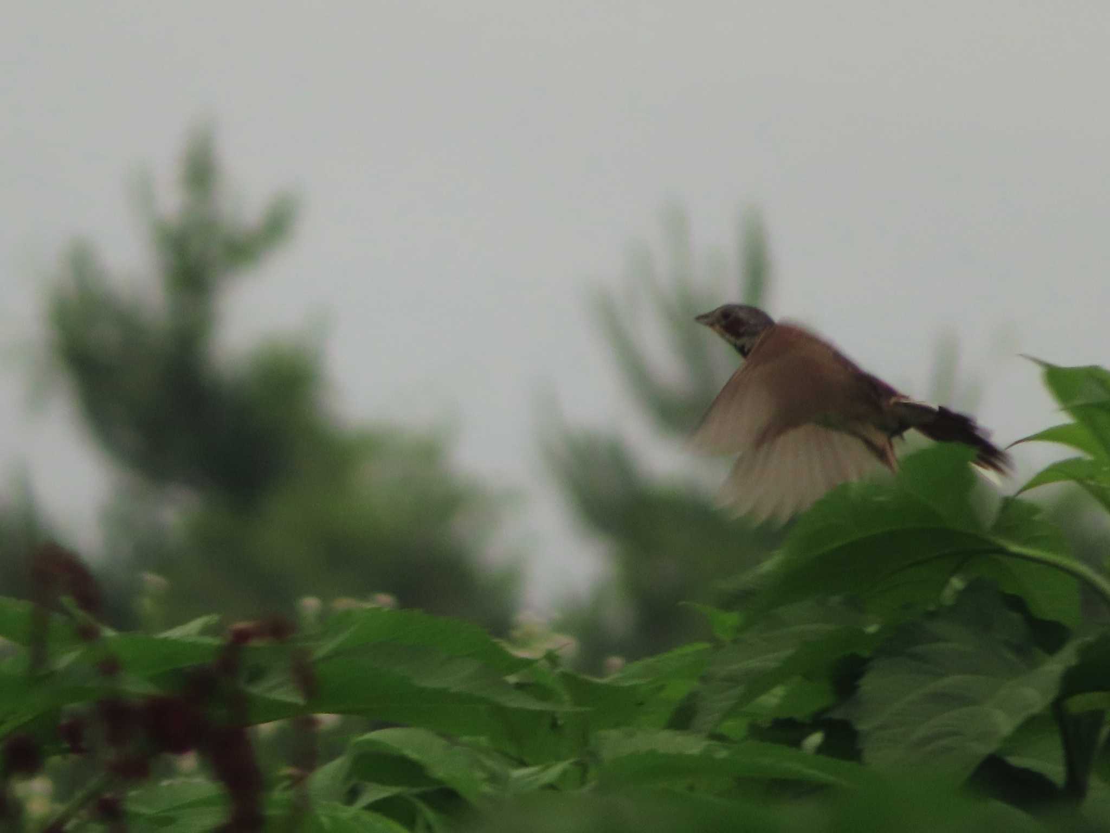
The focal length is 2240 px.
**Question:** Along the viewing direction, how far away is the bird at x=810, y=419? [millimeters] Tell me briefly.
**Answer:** From the viewpoint of this photo, the bird at x=810, y=419 is 1106 millimeters away.

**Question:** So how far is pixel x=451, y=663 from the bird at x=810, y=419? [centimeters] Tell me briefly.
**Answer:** The distance from pixel x=451, y=663 to the bird at x=810, y=419 is 41 centimeters.

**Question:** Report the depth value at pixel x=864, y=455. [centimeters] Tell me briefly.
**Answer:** The distance between the lens and pixel x=864, y=455 is 111 centimeters.

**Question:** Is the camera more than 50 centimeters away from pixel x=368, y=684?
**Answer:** yes

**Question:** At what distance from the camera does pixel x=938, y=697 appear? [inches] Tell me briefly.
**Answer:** The depth of pixel x=938, y=697 is 29 inches.

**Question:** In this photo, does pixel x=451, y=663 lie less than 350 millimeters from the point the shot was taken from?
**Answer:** no

